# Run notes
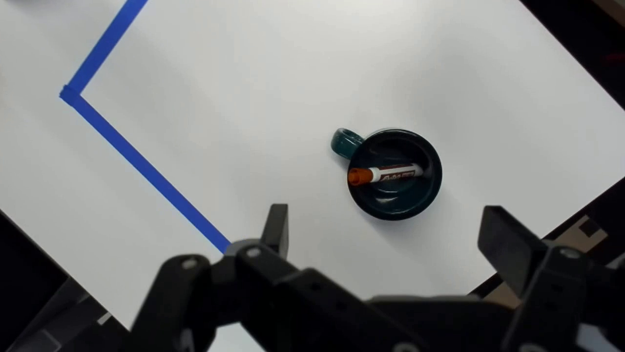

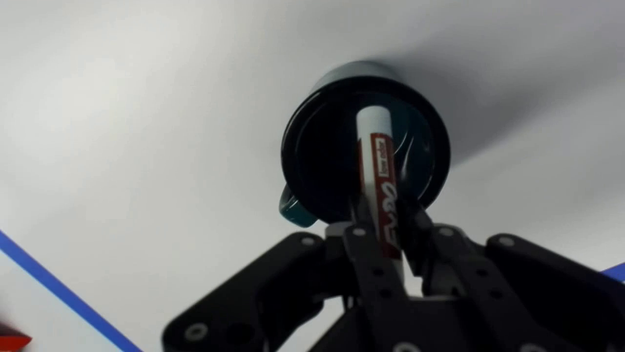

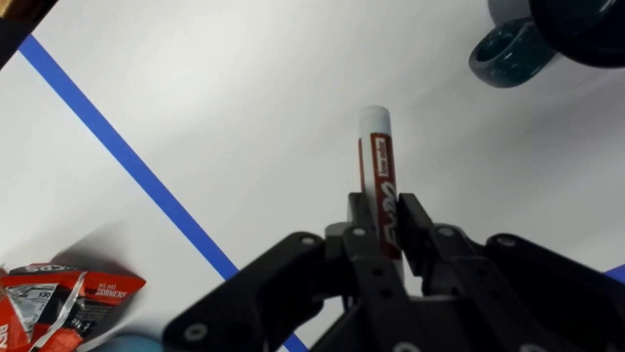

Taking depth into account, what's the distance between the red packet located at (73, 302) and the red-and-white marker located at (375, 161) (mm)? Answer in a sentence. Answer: The straight-line distance between the red packet located at (73, 302) and the red-and-white marker located at (375, 161) is 395 mm.
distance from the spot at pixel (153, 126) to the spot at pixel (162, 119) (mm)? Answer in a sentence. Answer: The spot at pixel (162, 119) lies at a distance from the spot at pixel (153, 126) of about 13 mm.
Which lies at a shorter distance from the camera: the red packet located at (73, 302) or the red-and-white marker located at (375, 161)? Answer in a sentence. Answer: Between the red-and-white marker located at (375, 161) and the red packet located at (73, 302), the nearer to the camera turns out to be the red-and-white marker.
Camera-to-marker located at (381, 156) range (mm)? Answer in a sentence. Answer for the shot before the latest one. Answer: The marker located at (381, 156) is at a depth of 178 mm.
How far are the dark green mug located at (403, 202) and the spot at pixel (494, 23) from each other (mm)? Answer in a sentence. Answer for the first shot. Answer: The real-world distance between the dark green mug located at (403, 202) and the spot at pixel (494, 23) is approximately 242 mm.
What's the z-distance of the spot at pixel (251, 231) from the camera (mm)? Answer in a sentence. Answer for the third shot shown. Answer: The z-distance from the camera to the spot at pixel (251, 231) is 388 mm.
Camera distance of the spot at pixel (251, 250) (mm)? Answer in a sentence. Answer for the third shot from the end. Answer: Along the camera's viewing axis, the spot at pixel (251, 250) is 115 mm out.
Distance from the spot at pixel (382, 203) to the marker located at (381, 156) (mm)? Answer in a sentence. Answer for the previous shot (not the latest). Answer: Taking depth into account, the marker located at (381, 156) and the spot at pixel (382, 203) are 26 mm apart.
